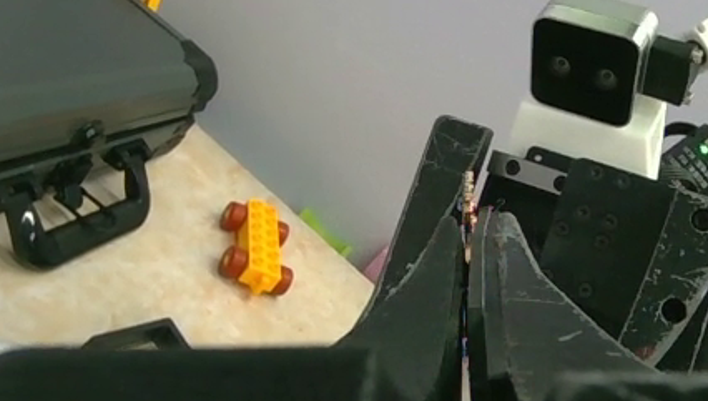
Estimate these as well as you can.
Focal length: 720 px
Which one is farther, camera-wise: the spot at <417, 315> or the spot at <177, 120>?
The spot at <177, 120>.
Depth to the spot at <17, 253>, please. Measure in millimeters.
542 mm.
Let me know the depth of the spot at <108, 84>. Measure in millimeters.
576 mm.
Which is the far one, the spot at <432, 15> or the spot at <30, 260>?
The spot at <432, 15>.
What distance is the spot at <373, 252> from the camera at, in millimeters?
887 mm.
